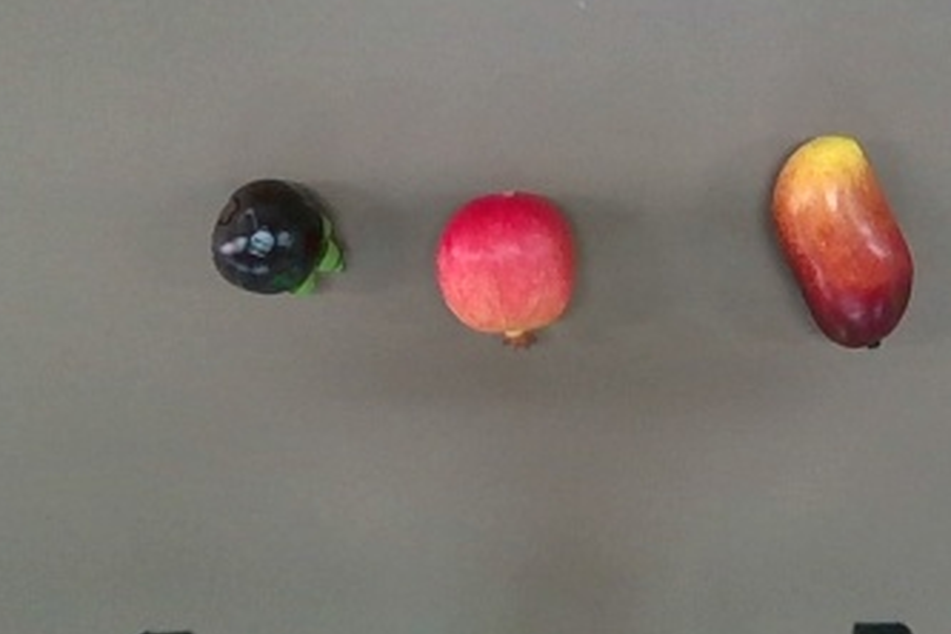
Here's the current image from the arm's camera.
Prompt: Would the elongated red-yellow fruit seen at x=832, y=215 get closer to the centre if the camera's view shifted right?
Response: yes

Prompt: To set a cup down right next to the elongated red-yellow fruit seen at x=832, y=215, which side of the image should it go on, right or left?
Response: right

